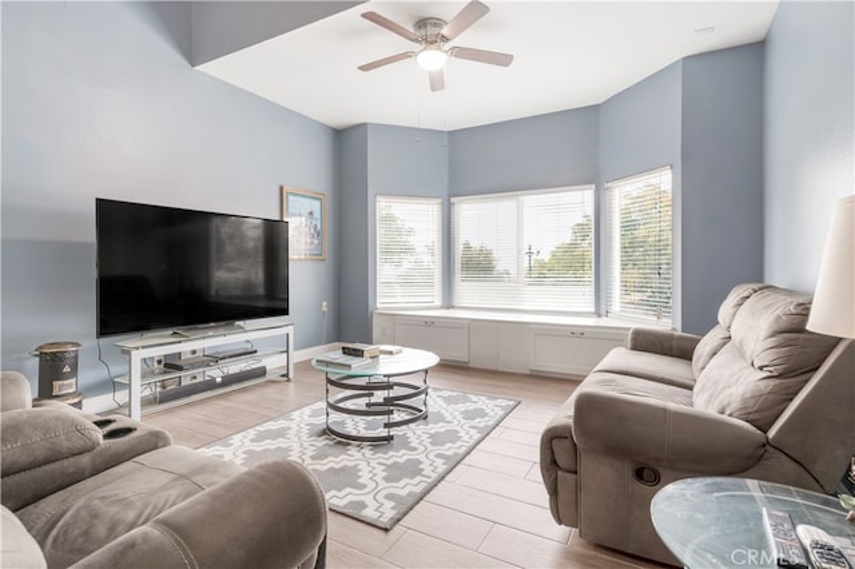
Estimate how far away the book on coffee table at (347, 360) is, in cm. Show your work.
Endpoints: (316, 357), (368, 364)
Physical size ≈ 36.0 cm
Size in the image = √((368 - 316)² + (364 - 357)²) = 52 px
Focal length ≈ 410 px
Distance from the camera = focal length × physical size / size in the image = 410 × 36.0 / 52 = 283.8 cm
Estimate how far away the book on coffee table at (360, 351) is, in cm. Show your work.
Endpoints: (341, 348), (380, 352)
Physical size ≈ 28.4 cm
Size in the image = √((380 - 341)² + (352 - 348)²) = 39 px
Distance from the camera = focal length × physical size / size in the image = 410 × 28.4 / 39 = 298.6 cm
